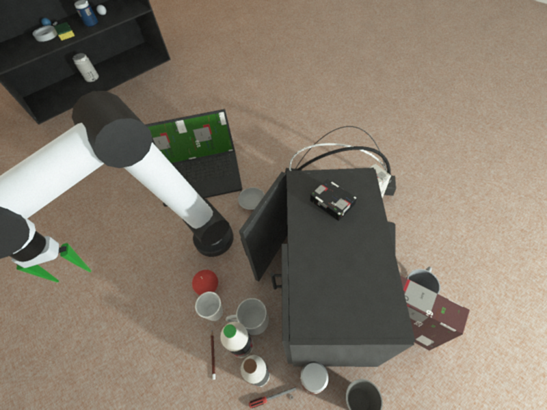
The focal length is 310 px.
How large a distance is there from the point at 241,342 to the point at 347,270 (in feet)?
1.10

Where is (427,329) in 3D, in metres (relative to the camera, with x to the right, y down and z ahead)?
(0.380, 0.307, 0.761)

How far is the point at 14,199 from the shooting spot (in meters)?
0.53

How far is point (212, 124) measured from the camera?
1235mm

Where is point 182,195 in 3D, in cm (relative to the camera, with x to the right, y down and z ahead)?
(-23.5, -2.6, 79.8)

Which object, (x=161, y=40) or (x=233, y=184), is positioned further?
(x=161, y=40)

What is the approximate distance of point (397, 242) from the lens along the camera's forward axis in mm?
1049

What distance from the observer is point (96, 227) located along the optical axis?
46.28 inches

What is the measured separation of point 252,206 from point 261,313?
0.41 metres

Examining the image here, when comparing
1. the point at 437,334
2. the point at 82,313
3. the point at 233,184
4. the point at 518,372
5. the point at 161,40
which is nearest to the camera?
the point at 437,334

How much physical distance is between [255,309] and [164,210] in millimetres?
534

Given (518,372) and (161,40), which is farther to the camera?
(161,40)

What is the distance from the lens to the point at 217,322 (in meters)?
0.94

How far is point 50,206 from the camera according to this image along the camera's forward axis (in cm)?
125.1

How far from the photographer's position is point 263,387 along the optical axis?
2.752 ft

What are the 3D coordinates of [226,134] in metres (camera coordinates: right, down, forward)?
(-0.194, -0.291, 1.274)

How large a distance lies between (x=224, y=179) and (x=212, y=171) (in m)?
0.07

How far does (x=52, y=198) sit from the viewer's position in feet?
1.90

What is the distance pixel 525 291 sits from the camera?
0.93 metres

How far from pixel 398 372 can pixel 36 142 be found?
1.78 meters

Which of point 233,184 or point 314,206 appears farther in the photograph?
point 233,184

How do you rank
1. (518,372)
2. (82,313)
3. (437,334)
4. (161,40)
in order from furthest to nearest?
(161,40)
(82,313)
(518,372)
(437,334)

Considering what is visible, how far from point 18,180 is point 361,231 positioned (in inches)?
26.71
